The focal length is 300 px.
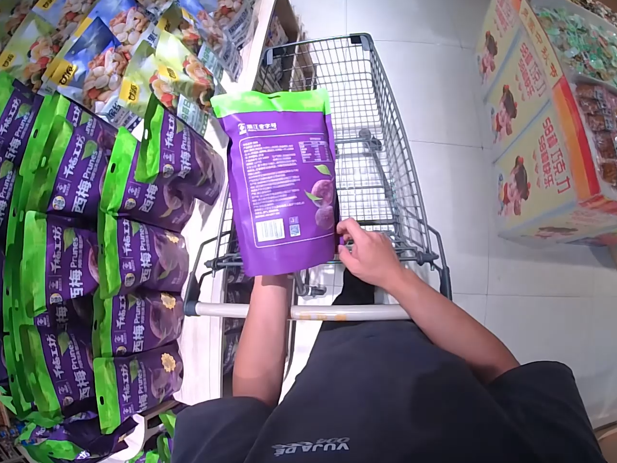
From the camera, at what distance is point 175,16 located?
60.2 centimetres

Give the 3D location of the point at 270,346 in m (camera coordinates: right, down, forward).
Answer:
(-0.059, 0.177, 0.430)

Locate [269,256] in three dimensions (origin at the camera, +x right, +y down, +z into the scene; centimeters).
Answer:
(-5.8, 3.7, 43.6)

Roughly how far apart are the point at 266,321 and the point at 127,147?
0.48 metres

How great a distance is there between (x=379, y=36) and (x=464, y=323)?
1915 millimetres

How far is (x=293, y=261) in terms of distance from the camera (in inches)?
17.32

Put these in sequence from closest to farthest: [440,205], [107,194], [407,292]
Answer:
[407,292]
[107,194]
[440,205]

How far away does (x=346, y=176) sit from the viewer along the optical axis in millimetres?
1028

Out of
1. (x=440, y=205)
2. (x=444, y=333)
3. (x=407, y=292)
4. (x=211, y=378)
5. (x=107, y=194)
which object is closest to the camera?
(x=444, y=333)

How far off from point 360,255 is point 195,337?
516 millimetres

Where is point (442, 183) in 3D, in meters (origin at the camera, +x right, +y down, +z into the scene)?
(0.721, -0.266, 1.462)

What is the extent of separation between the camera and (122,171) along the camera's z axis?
536mm

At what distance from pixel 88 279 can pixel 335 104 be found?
991mm

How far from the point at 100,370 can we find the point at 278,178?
0.53m

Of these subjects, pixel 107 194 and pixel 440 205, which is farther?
pixel 440 205

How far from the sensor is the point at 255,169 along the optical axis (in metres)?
0.41

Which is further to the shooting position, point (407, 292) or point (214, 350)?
point (214, 350)

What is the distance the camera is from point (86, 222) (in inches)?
19.70

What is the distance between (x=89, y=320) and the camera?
0.50m

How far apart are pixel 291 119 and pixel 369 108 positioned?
715 mm

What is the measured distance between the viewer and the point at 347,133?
3.407 feet

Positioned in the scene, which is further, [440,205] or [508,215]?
[440,205]

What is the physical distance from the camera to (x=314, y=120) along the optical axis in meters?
0.45
